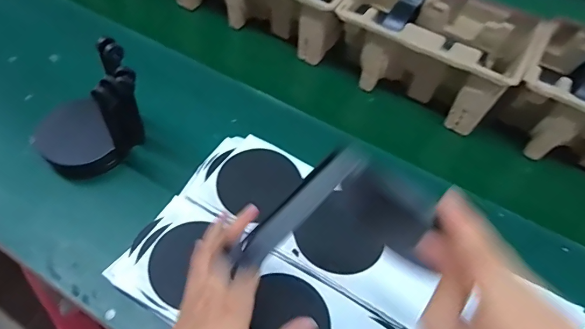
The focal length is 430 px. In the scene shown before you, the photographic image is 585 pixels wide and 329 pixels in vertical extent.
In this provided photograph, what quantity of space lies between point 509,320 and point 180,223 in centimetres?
32.2

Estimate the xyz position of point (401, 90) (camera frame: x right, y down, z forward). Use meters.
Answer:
(0.150, -0.104, 0.628)

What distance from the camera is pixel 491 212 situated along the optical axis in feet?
1.692

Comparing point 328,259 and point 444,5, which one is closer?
point 328,259

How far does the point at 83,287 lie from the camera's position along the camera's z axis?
16.38 inches

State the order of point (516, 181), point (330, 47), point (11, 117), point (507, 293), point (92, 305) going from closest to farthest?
1. point (507, 293)
2. point (92, 305)
3. point (11, 117)
4. point (516, 181)
5. point (330, 47)

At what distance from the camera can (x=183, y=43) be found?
0.727 meters

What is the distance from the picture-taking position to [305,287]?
1.396 feet

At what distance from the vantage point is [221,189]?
47.3 cm

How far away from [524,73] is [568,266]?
21.5 cm

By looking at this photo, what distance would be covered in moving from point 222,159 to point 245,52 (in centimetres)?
26.3

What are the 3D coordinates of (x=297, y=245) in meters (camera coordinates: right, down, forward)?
(0.003, 0.084, 0.439)

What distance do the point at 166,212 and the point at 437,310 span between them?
0.304 m

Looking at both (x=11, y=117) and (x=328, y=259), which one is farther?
(x=11, y=117)

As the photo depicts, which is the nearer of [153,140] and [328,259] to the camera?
[328,259]

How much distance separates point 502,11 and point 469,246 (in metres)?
0.455

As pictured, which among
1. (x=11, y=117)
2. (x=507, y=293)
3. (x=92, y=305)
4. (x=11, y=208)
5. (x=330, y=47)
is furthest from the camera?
(x=330, y=47)

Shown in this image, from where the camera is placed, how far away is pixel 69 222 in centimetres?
47.3

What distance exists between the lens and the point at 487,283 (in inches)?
8.88

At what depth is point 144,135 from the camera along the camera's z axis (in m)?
0.522

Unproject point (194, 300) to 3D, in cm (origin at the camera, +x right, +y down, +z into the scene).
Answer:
(-7.9, 10.9, 33.3)

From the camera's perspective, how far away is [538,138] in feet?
1.816

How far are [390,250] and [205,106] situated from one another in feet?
0.974
